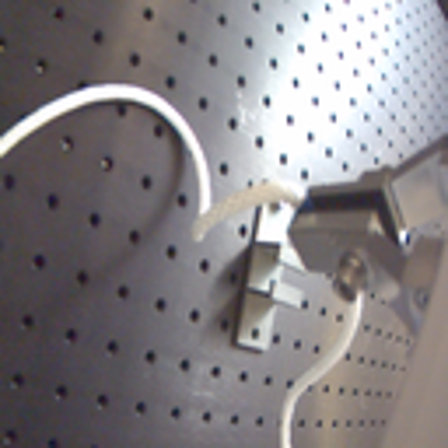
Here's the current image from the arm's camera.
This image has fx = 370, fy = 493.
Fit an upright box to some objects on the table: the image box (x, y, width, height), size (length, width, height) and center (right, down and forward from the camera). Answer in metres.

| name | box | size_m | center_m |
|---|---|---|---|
| metal bracket | [238, 206, 66, 144] | [0.081, 0.032, 0.029] | [0.036, 0.027, 0.252] |

